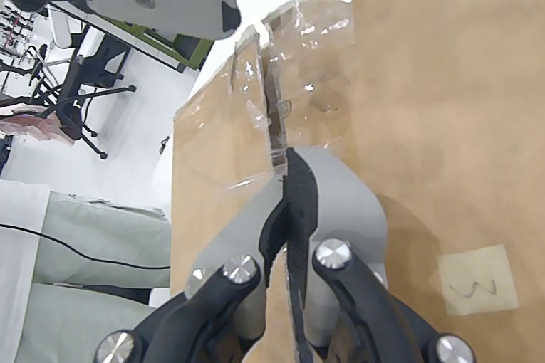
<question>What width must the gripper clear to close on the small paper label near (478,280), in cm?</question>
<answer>2.1cm</answer>
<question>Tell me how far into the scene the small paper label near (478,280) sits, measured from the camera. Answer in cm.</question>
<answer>10.0cm</answer>
